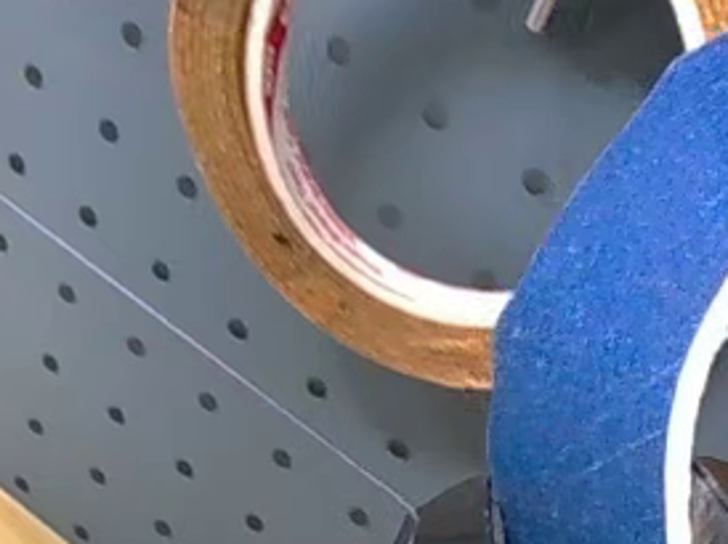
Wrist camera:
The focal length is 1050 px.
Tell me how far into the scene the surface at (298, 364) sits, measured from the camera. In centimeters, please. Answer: It's roughly 24.3 centimeters from the lens.
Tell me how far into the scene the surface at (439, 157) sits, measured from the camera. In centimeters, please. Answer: It's roughly 20.7 centimeters from the lens.
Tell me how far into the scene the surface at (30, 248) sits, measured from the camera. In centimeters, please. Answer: It's roughly 27.9 centimeters from the lens.
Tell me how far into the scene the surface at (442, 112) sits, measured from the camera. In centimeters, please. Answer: It's roughly 20.4 centimeters from the lens.
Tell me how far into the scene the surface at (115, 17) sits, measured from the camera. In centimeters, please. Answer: It's roughly 24.0 centimeters from the lens.
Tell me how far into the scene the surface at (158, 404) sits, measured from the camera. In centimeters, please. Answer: It's roughly 27.3 centimeters from the lens.
